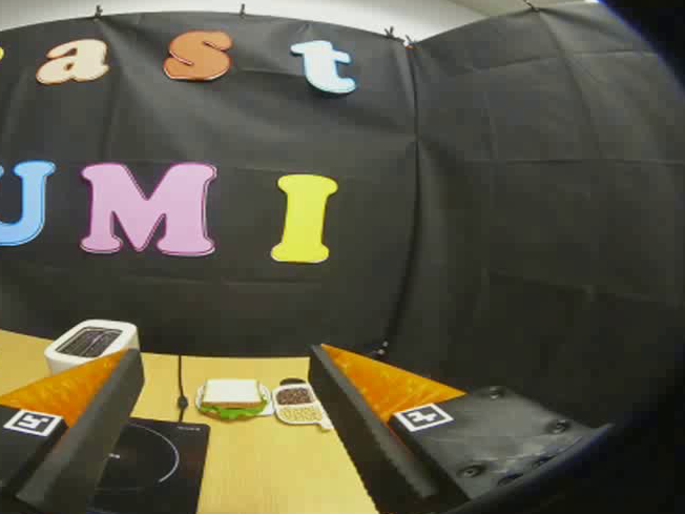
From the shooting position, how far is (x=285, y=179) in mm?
863

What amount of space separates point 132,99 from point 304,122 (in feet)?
1.700

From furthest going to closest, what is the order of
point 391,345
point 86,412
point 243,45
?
point 391,345 > point 243,45 > point 86,412

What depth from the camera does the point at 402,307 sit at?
1.043 metres

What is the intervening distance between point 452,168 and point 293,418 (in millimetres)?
863

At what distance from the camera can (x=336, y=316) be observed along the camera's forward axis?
987 millimetres

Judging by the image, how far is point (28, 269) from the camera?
23.20 inches

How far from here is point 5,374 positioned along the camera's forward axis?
348mm

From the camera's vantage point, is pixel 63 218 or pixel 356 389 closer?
pixel 356 389

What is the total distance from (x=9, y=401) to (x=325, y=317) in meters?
0.939

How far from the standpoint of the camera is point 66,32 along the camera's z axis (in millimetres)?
452

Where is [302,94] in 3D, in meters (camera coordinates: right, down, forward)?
(-0.080, -0.559, 0.851)

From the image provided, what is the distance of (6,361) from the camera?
39.9 centimetres

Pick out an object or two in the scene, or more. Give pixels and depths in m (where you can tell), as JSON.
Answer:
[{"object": "bench", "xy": [273, 480]}, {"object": "cooktop", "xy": [153, 471], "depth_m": 0.261}]

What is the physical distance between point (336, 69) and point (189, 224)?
0.752 m

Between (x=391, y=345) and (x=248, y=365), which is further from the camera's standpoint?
(x=391, y=345)

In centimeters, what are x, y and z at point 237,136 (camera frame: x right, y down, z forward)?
(-27.1, -38.5, 79.6)

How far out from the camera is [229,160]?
797mm
